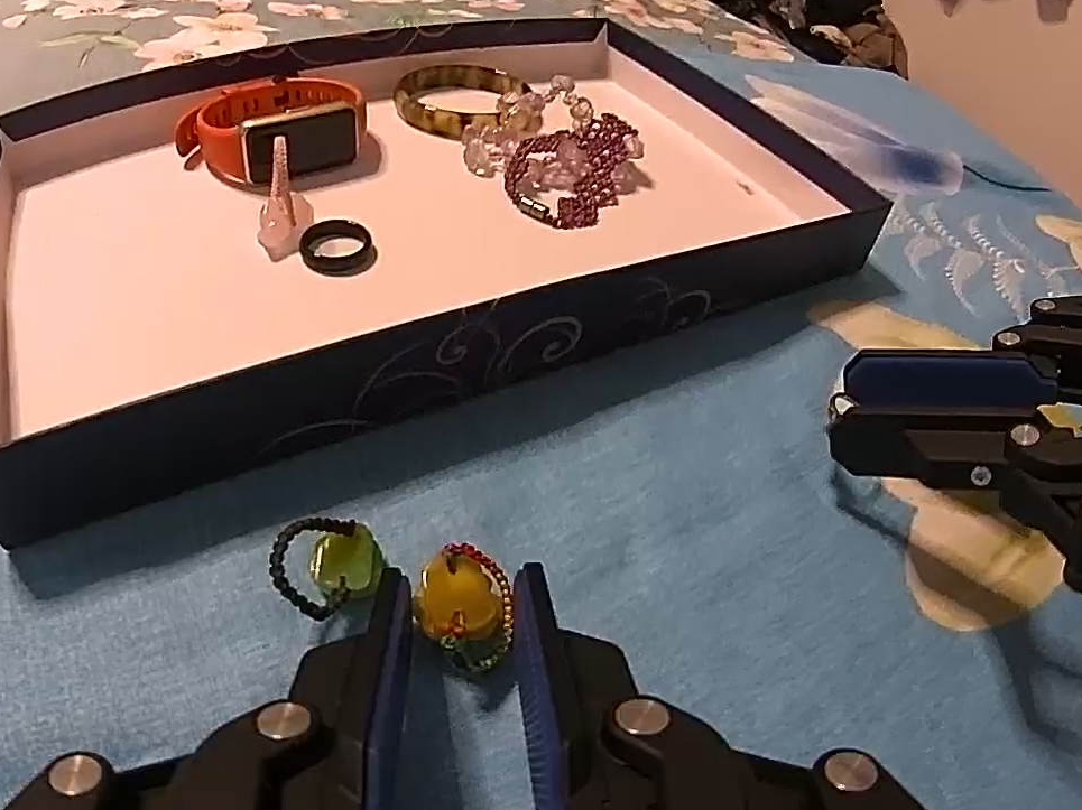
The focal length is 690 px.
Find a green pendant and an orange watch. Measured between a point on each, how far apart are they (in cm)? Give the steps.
Green pendant: pixel (348, 566), depth ≈ 13.0 cm
Orange watch: pixel (323, 120), depth ≈ 22.2 cm
Gap in the image plane ≈ 13.4 cm
Depth gap = 22.2 - 13.0 = 9.2 cm
Distance = √(gap in the image plane² + depth gap²) = √(13.4² + 9.2²) = 16.3 cm
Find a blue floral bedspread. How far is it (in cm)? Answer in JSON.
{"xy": [877, 626], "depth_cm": 13.7}
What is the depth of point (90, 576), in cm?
13.1
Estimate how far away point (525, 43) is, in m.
0.303
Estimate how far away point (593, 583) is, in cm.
14.2
